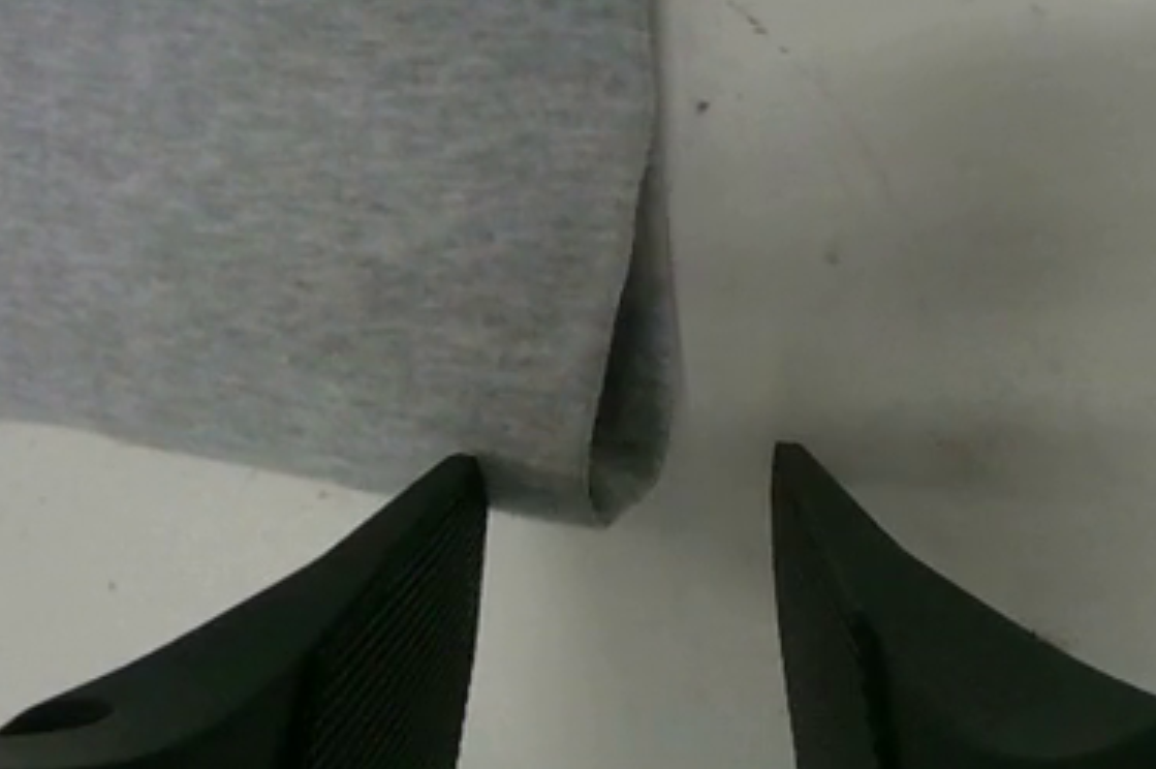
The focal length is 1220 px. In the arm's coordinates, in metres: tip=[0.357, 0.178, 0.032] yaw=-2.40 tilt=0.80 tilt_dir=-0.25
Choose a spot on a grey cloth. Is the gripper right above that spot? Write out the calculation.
Grey cloth: pixel (159, 66)
Where the gripper would land: (672, 447)
Offset right in the image ~ -0.086 m
Offset up in the image ~ 0.049 m
Image right, in the arm's axes = (cos(yaw), sin(yaw)) = (cos(-2.40), sin(-2.40)) = (-0.737, -0.675)
Image up, in the arm's axes = (-sin(yaw), cos(yaw)) = (0.675, -0.737)
Move = offset right * image right + offset up * image up = -0.086 * (-0.737, -0.675) + 0.049 * (0.675, -0.737) = (0.096, 0.022) m
New position = tip + move = (0.357, 0.178) + (0.096, 0.022) = (0.453, 0.200) m
Length of the move = sqrt(0.096**2 + 0.022**2) = 0.098 m
Lined up (within 0.02 m)? 0.098 >= 0.02, so no
